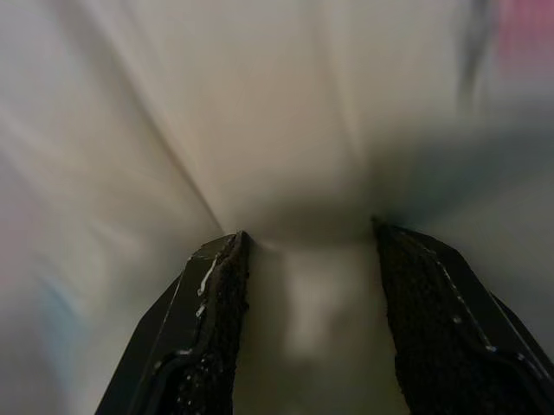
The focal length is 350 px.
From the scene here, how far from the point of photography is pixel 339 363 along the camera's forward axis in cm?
9.5

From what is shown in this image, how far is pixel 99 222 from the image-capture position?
0.101 m

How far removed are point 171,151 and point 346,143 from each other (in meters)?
0.044

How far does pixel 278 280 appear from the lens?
101 mm

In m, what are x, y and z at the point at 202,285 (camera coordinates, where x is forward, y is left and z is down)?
(0.073, 0.016, 0.016)

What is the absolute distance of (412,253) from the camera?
8.0 centimetres

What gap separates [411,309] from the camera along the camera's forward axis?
0.082 metres

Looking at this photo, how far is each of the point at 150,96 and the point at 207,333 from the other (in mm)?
57

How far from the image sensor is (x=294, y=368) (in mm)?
96

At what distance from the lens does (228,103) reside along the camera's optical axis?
8.3 cm

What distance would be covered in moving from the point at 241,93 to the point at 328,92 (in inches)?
0.78

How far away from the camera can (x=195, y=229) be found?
0.103 metres

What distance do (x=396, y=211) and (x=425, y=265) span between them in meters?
0.024

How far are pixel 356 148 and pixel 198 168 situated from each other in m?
0.040

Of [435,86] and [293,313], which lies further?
[293,313]

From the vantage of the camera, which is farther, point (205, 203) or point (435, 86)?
point (205, 203)

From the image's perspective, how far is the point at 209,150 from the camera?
8.8cm

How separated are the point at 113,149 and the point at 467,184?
0.297 ft

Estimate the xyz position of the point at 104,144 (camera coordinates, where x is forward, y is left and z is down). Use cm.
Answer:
(9.2, 4.6, -1.7)

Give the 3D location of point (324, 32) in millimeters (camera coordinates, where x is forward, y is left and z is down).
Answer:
(74, -9, -37)
